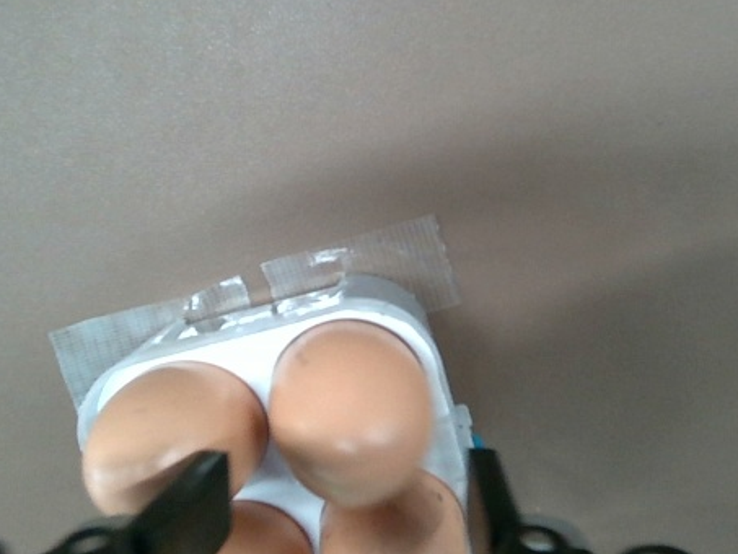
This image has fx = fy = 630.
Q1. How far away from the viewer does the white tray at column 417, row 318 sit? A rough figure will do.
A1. 7 inches

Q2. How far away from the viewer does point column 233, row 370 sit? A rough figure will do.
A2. 7 inches

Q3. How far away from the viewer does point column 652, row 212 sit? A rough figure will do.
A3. 8 inches

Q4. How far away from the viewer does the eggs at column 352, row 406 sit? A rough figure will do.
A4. 6 inches

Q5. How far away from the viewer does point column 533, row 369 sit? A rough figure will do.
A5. 8 inches

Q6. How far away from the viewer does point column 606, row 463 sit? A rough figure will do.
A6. 8 inches

